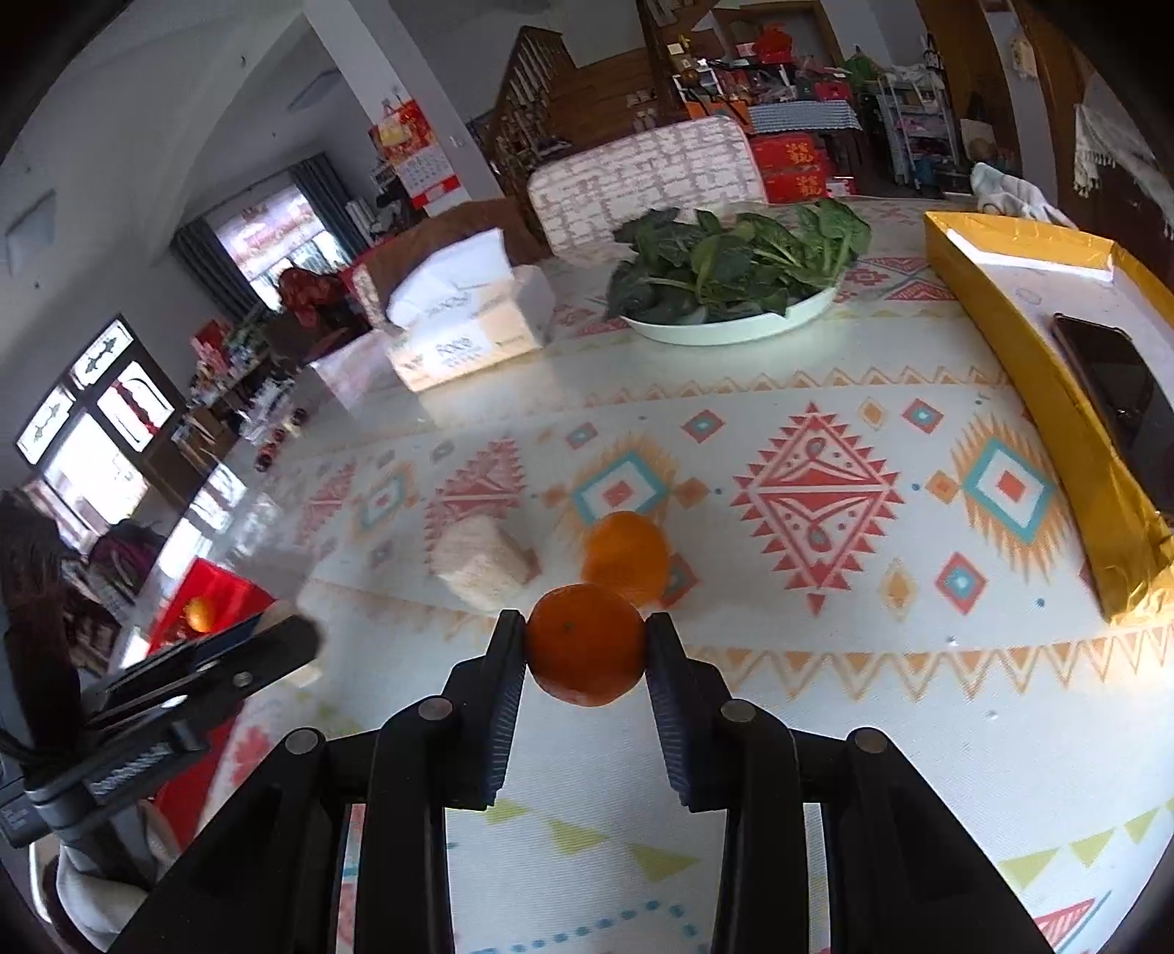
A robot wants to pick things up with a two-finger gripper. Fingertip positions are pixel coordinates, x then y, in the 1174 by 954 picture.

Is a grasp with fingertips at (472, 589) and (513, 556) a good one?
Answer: No

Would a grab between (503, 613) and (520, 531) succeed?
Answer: Yes

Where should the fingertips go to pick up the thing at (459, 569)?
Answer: [[449, 616], [535, 530]]

